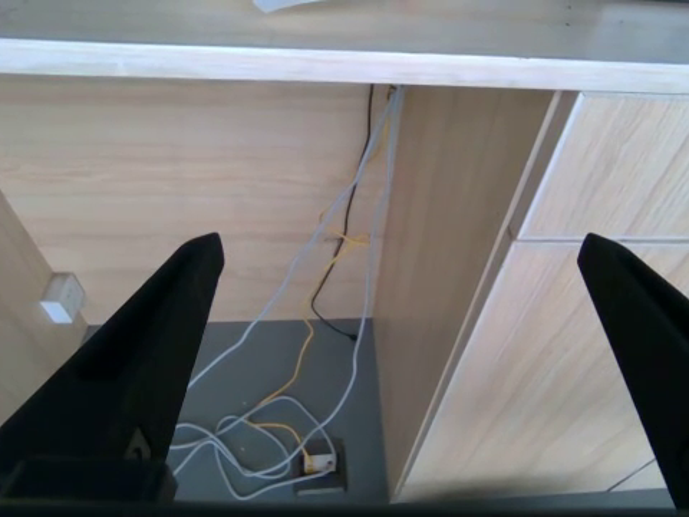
Input: Range to the point at 203,466 in mm? Roughly is fine.
Output: 1100 mm
Input: Which one is farther, camera-wise: the point at 514,177 or the point at 408,338?
Output: the point at 408,338
Input: Work out how far the point at 38,239 is from the camera's viewpoint. Use mm. Roughly is fine.
Output: 1080 mm
Input: Work out whether the point at 363,319 or the point at 305,56 is the more distant one.
Output: the point at 363,319
Input: How far back from the lens is the point at 138,32 in mm? Roughly is fine.
Output: 251 mm
Input: Based on this photo, what's the distance between the point at 363,319 and the point at 408,338 in mm? Roughly is fine.
Output: 521 mm
